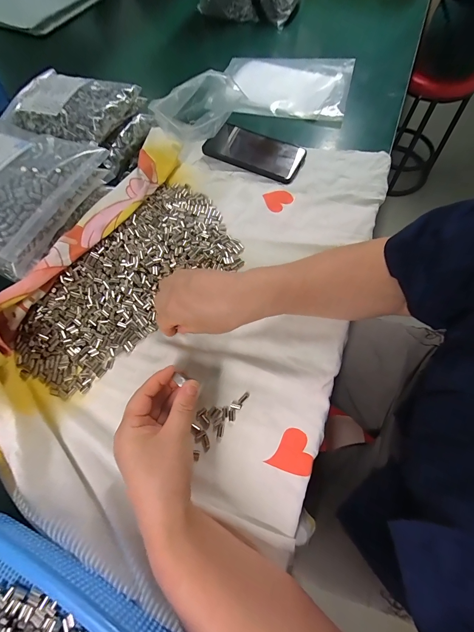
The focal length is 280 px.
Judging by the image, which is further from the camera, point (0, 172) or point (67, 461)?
point (0, 172)

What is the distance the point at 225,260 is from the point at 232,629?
0.345 metres

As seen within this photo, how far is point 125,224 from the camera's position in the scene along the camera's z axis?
388 mm

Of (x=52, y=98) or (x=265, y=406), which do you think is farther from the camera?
(x=52, y=98)

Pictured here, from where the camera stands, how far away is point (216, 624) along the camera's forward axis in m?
0.184

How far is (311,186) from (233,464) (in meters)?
0.401

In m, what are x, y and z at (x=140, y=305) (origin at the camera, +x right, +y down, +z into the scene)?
(-0.123, -0.014, 0.353)

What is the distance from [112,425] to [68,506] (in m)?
0.075

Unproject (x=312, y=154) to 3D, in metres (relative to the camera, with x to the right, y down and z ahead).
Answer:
(0.127, -0.273, 0.467)

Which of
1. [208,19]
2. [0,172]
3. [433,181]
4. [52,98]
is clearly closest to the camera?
[0,172]

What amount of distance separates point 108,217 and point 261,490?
15.00 inches

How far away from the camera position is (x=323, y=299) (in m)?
0.290

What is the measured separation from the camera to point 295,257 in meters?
0.379

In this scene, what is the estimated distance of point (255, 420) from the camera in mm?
296

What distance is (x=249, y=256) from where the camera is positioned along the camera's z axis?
1.268ft

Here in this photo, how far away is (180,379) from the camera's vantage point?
0.875ft

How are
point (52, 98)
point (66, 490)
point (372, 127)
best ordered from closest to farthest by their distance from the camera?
1. point (66, 490)
2. point (52, 98)
3. point (372, 127)

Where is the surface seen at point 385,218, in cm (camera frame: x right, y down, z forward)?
(78.8, -51.8, 146.9)

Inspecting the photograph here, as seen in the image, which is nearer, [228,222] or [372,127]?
[228,222]

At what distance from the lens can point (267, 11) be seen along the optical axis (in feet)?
2.227

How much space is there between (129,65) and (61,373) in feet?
3.516

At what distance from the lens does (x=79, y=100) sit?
1.289ft

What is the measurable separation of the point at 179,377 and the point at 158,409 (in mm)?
41
